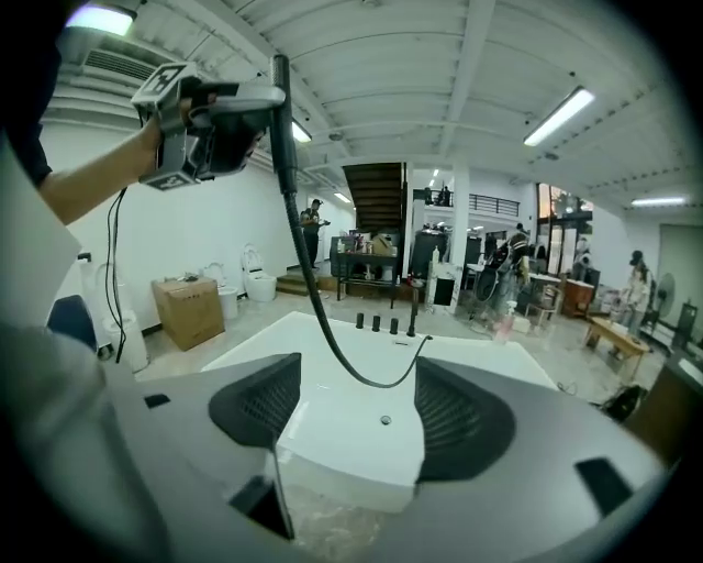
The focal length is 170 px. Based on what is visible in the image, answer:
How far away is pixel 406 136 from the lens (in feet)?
7.072

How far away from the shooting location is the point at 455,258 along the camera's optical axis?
254.5cm

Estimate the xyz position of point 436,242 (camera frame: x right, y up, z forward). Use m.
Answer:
(1.497, 0.670, 2.808)

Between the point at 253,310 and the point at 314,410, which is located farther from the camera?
the point at 253,310

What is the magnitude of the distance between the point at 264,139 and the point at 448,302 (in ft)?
13.201

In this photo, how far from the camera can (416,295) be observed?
796 mm

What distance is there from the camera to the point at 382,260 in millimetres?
2508

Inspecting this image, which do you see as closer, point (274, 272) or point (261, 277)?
point (261, 277)

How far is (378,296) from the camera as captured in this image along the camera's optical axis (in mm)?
3122

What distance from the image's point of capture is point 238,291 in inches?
101.75

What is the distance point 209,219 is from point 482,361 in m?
3.333

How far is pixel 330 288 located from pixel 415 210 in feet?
9.152

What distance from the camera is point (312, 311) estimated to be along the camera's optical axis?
7.908ft

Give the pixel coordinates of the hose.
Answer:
(327, 331)

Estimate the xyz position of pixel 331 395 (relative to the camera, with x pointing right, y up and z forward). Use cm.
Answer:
(-13.5, -67.2, 84.2)

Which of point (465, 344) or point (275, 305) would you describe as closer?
point (465, 344)

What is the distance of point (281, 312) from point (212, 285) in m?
1.048

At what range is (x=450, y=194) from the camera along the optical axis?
7067mm
